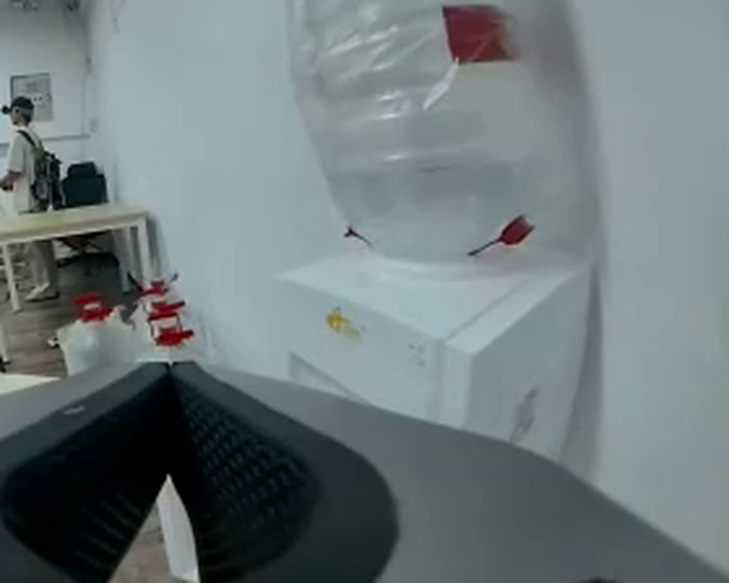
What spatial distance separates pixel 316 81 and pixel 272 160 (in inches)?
25.54

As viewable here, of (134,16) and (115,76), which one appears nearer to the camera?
(134,16)

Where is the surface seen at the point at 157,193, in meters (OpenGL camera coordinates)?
(-1.090, 0.496, -1.879)

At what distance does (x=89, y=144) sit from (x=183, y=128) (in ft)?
9.988

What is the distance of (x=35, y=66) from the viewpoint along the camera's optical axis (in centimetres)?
261.2

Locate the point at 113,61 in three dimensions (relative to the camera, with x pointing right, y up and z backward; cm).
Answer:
(-175.7, 167.6, -212.5)

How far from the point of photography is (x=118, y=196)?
9.107 feet

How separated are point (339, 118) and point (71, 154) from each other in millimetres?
4339

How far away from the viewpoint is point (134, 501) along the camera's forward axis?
92mm

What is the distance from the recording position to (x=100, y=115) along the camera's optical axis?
9.230 ft

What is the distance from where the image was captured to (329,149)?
1.438ft

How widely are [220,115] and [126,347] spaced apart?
2.998 feet

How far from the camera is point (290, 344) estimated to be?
1.830ft

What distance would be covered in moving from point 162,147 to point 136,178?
72.7 centimetres

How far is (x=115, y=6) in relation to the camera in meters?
1.796

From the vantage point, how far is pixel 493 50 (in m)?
0.366

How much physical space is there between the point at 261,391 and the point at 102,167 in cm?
407.6

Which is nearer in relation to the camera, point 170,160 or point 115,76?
point 170,160

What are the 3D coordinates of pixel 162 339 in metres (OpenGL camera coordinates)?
(-0.575, -0.173, -1.097)

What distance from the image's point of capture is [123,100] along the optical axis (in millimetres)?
2073

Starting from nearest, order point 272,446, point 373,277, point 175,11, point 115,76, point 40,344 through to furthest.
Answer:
1. point 272,446
2. point 373,277
3. point 175,11
4. point 40,344
5. point 115,76

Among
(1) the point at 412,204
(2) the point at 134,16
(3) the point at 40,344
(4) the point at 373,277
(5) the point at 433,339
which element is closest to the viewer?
(5) the point at 433,339

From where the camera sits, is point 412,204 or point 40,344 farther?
point 40,344
